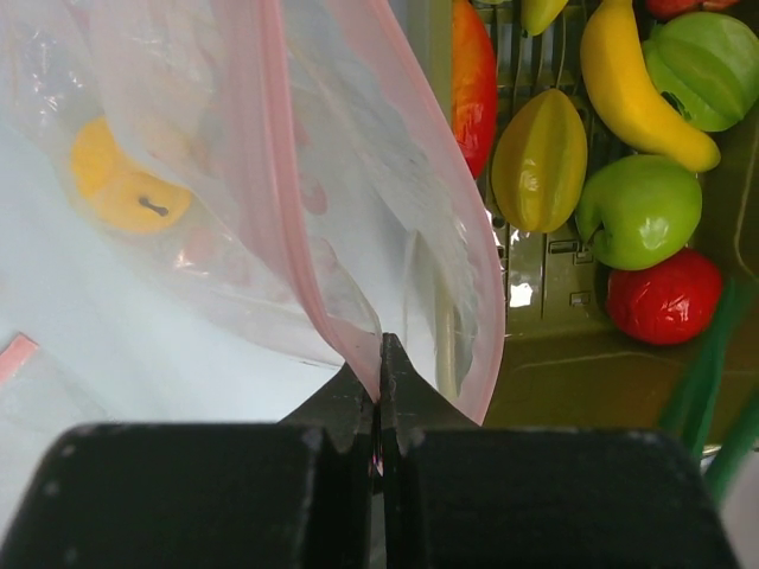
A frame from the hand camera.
**Question:** To put a marker next to the banana seen at (635, 89) on the side farthest from the yellow lemon seen at (119, 178), should it go on the right or left of the banana seen at (635, 89) in the photo?
**Answer:** Right

**Question:** For someone opposite the camera, to bring the banana seen at (635, 89) closer to the yellow lemon seen at (119, 178), should I say move it to your right or left?
**Answer:** Right

